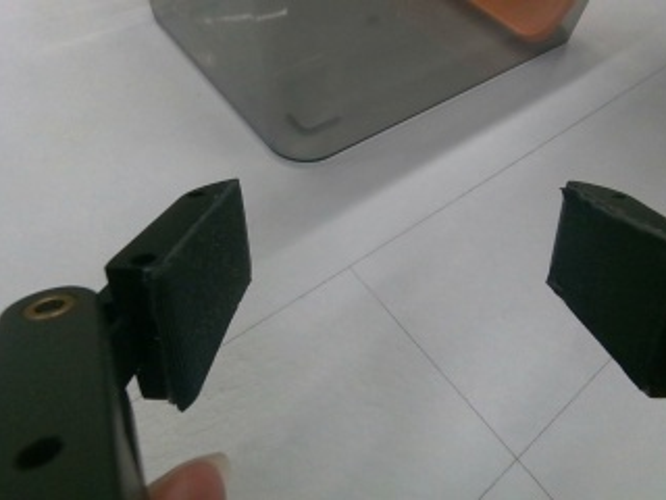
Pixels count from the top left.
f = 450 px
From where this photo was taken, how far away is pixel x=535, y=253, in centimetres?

19.6

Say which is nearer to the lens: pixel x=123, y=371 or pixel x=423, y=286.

pixel x=123, y=371

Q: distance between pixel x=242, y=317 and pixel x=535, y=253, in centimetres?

12.9

